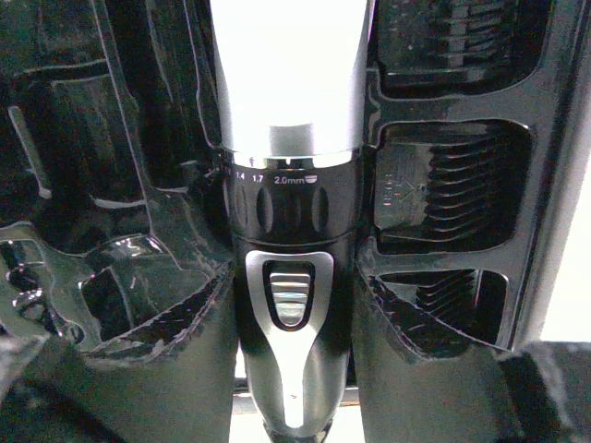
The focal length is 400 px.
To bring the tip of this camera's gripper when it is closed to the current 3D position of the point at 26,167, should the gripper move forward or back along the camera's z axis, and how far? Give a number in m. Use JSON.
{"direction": "forward", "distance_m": 0.028}

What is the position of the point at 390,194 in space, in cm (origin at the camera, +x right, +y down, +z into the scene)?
(3.5, -1.0, 14.8)

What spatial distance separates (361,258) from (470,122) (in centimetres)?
6.3

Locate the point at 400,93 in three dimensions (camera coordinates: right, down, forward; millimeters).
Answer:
(35, -42, 130)

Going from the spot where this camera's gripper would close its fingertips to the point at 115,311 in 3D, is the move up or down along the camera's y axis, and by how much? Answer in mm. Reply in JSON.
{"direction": "down", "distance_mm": 22}

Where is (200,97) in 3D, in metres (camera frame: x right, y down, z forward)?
(-0.032, -0.042, 0.133)

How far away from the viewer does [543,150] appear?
0.14 m

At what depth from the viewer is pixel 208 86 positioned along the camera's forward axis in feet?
0.43

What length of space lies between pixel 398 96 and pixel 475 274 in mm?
84

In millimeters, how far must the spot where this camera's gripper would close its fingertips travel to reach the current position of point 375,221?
35

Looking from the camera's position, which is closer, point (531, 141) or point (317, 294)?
point (317, 294)

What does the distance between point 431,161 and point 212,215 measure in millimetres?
83

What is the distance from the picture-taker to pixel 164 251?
15.6 cm

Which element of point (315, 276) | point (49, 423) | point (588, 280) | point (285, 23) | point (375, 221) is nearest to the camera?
point (49, 423)

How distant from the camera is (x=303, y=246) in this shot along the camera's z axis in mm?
111

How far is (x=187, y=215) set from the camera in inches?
5.85

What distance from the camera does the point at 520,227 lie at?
0.492 feet

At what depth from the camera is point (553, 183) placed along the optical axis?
0.14m

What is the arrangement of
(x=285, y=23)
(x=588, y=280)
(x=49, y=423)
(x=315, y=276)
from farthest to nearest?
(x=588, y=280)
(x=315, y=276)
(x=285, y=23)
(x=49, y=423)

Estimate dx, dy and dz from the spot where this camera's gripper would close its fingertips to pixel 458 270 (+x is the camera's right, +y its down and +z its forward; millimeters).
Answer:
(68, 3, 15)

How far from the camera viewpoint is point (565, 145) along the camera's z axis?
0.13 metres

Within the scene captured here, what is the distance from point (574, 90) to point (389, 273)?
0.09 metres

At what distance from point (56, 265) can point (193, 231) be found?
0.190 feet

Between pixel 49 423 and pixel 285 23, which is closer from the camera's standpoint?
pixel 49 423

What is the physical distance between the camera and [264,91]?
9.6cm

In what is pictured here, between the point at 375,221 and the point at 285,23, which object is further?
the point at 375,221

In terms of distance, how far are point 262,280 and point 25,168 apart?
0.13m
